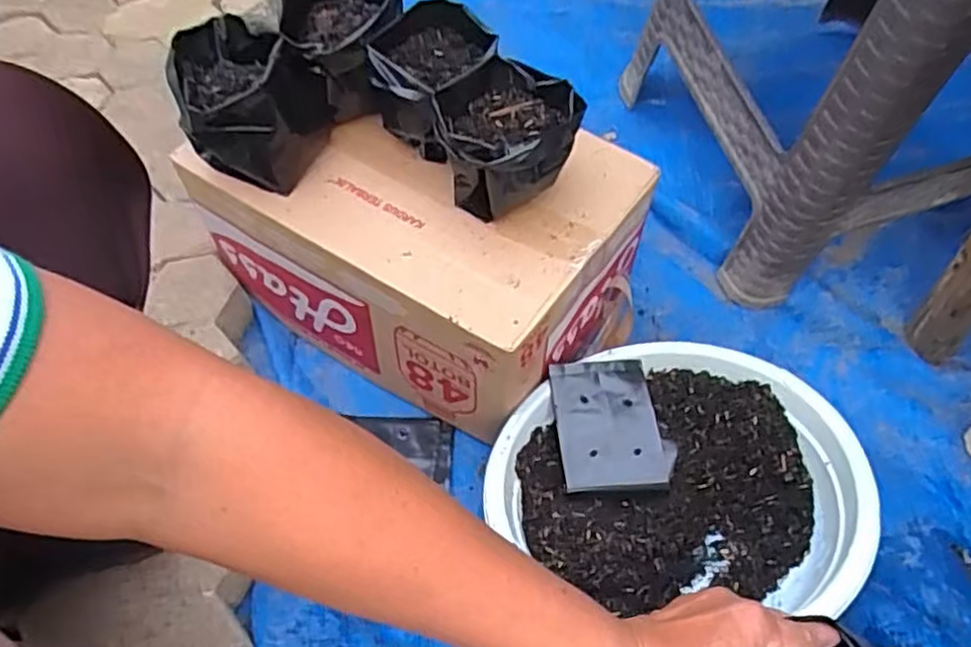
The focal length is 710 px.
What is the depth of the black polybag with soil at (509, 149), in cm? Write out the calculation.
Edge pixels: (453, 188), (584, 102)
Physical span ≈ 13.2 cm
Span in pixels = √((584 - 453)² + (188 - 102)²) = 157 px
Depth = focal length × physical span / span in pixels = 710 × 13.2 / 157 = 59.7 cm
